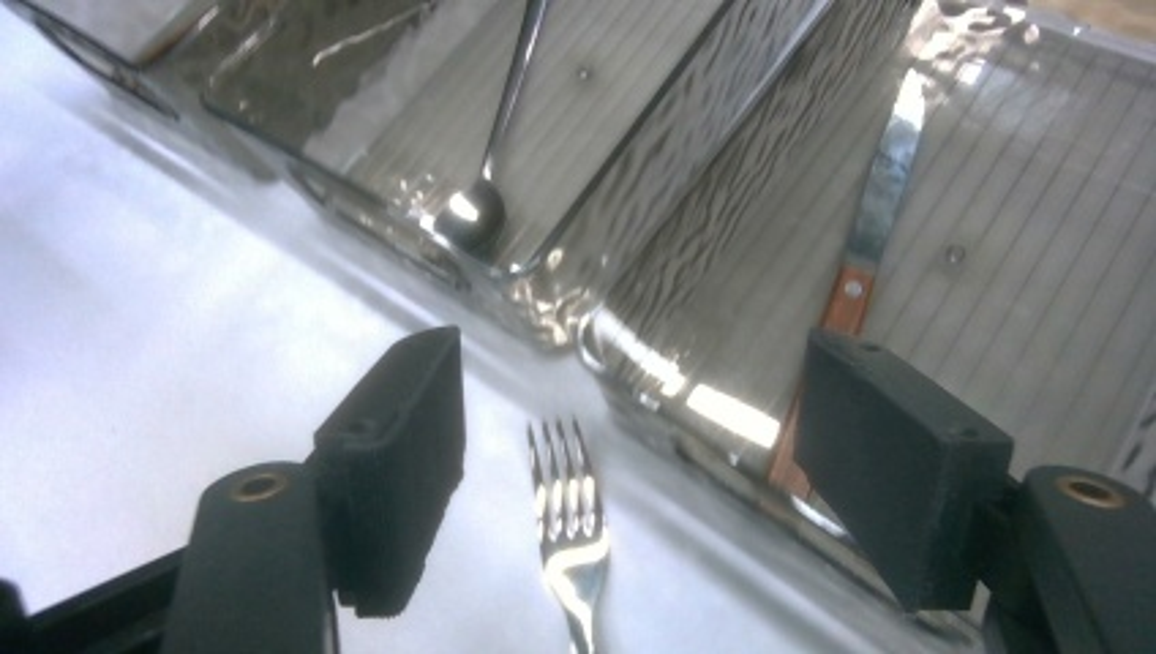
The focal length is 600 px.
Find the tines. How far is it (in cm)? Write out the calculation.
Pixel: (563, 472)
Edges: (538, 539), (605, 532)
Size in pixels = √((605 - 538)² + (539 - 532)²) = 67 px
Physical size ≈ 2.5 cm
Depth = focal length · physical size / size in pixels = 600 · 2.5 / 67 = 22.4 cm
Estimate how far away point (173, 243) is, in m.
0.29
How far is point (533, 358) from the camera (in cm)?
24.2
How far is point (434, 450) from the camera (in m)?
0.08
